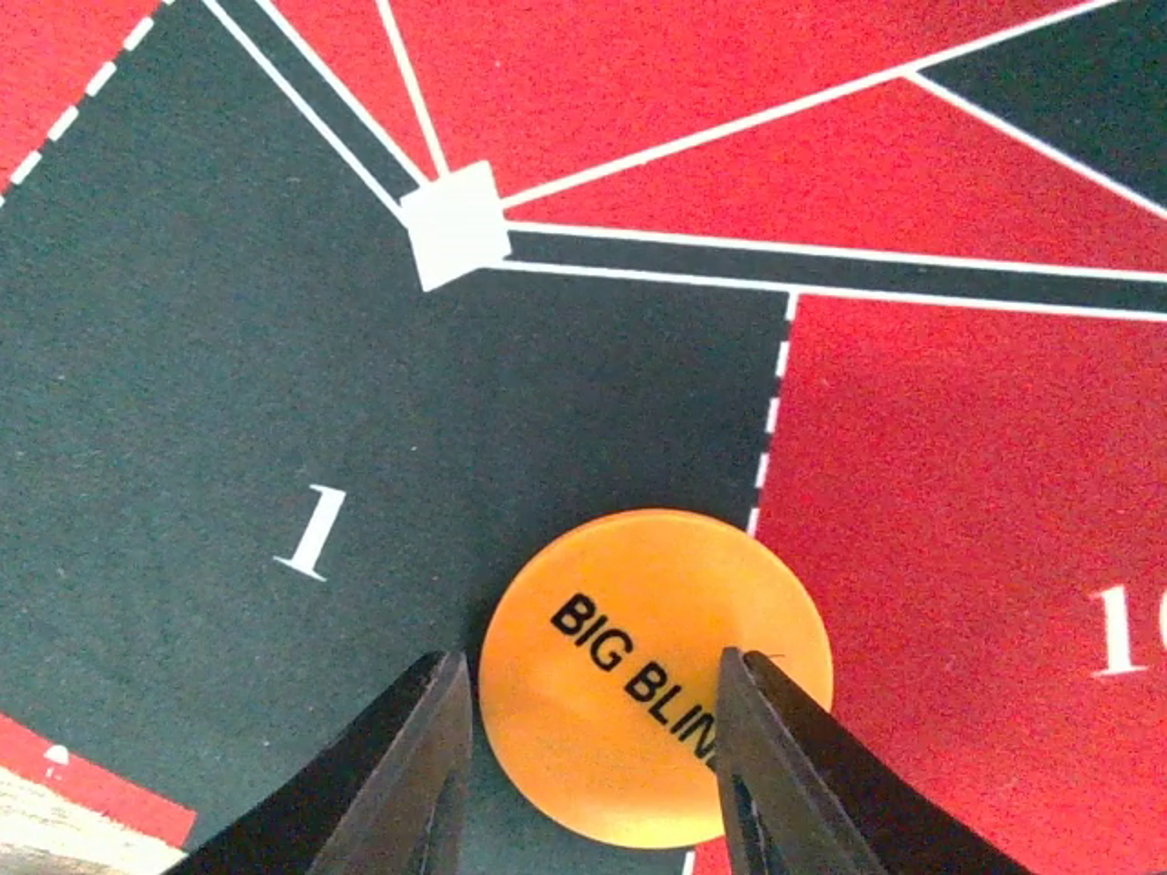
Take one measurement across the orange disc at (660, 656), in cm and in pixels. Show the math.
Real size ≈ 4.8 cm
Edge pixels: (535, 805), (757, 542)
Size in the image = √((757 - 535)² + (805 - 542)²) = 344 px
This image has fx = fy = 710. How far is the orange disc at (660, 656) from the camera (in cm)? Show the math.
Distance from the camera = focal length × real size / size in the image = 710 × 4.8 / 344 = 9.9 cm
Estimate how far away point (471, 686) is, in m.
0.10
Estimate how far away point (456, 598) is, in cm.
9.9
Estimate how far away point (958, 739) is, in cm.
10.2
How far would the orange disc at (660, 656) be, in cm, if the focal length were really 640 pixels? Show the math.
Distance from the camera = focal length × real size / size in the image = 640 × 4.8 / 344 = 8.9 cm
